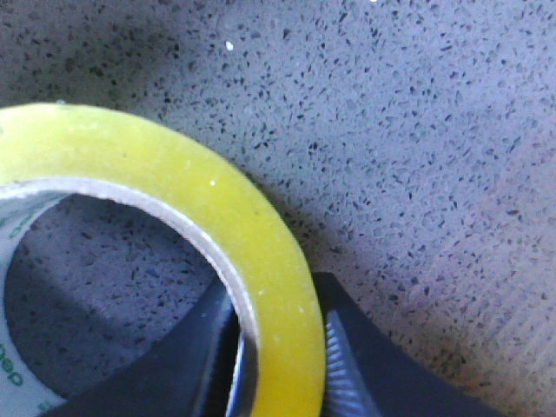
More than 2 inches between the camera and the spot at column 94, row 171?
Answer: Yes.
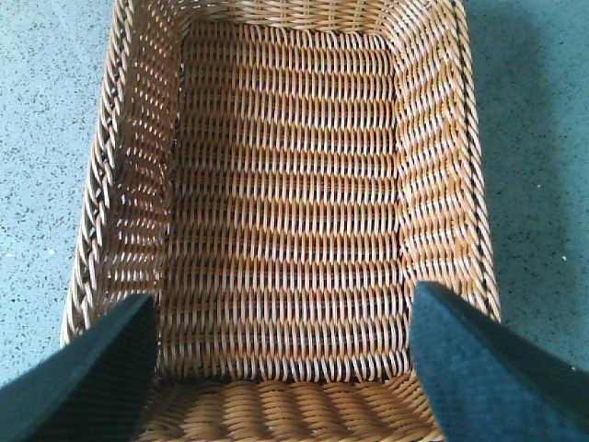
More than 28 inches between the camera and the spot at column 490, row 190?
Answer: No.
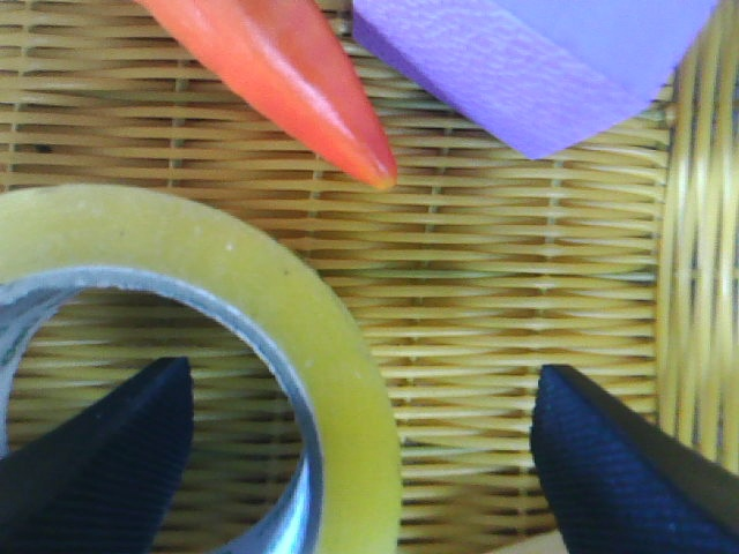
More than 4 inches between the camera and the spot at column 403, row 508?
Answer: Yes.
